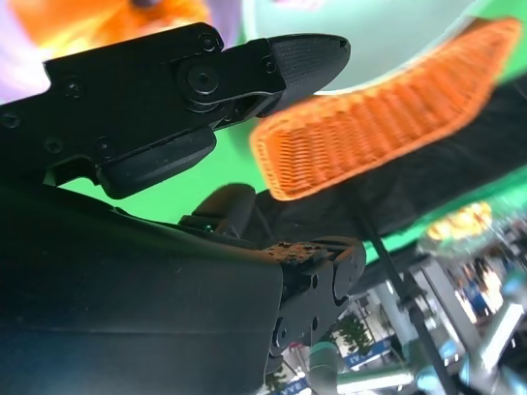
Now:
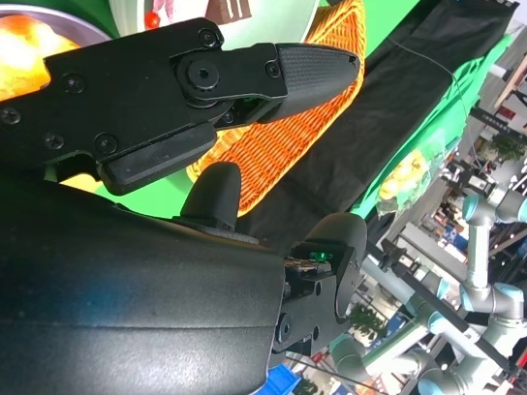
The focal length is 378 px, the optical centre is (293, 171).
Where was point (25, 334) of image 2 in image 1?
on the gripper
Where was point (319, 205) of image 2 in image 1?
[362, 216]
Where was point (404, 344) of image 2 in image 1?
[384, 382]
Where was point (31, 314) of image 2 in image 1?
on the gripper
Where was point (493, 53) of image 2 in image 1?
out of view
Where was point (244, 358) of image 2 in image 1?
moved
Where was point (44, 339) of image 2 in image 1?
on the gripper
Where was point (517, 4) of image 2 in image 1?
out of view
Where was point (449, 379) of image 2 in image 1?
out of view
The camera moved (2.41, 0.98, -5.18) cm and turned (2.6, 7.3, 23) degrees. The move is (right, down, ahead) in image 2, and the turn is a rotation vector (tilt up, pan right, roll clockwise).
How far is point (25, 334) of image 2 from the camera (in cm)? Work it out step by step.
Same point in image 1: it moves with the camera, so can't triangulate
Depth by eye ≈ 4.9 cm
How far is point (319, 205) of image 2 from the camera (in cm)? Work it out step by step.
Same point in image 1: (362, 216)
Lens distortion: small
Without the rotation = (362, 216) rotated by (-2.6, -7.3, -23) degrees = (330, 211)
Shift in x = 330 − 319 = 11 px
Pixels from centre = 330 − 293 = 37 px
Depth = (focal length × move right − pixels from centre × move ahead) / shift = (378 × 2.41 − 37 × (-5.18)) / 11 = (910.98 − (-191.66)) / 11 = 1102.64 / 11 = 100.2 cm
